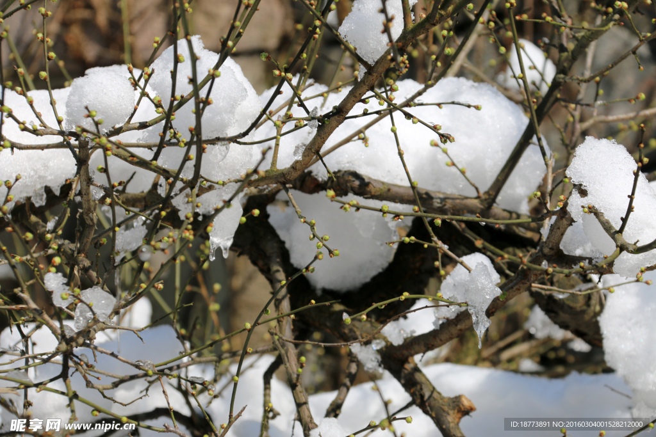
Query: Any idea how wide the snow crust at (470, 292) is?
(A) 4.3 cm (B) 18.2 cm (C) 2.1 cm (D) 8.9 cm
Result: (A)
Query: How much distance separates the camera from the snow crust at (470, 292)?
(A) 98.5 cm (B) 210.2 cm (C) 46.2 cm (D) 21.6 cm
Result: (C)
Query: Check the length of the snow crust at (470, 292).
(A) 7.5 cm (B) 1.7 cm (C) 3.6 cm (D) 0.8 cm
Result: (A)
